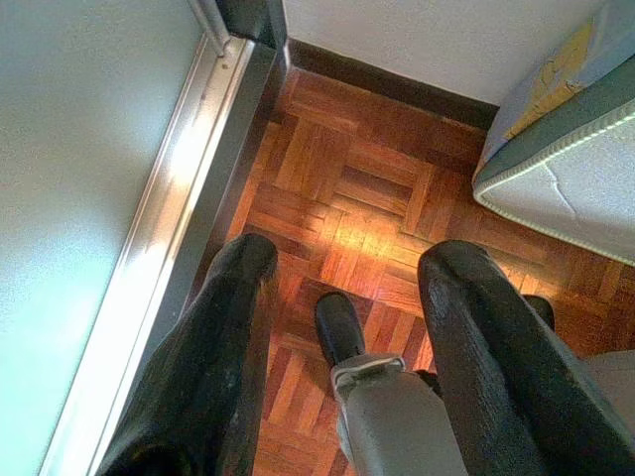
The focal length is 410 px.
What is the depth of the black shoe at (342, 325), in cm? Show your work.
True span ≈ 6.5 cm
Opposite edges: (318, 334), (357, 320)
Span in the image = sqrt((357 - 318)^2 + (334 - 320)^2) = 41 px
Depth = focal length * true span / span in the image = 410 * 6.5 / 41 = 65.0 cm
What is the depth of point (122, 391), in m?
0.556
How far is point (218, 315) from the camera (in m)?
0.068
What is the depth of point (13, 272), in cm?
36.1
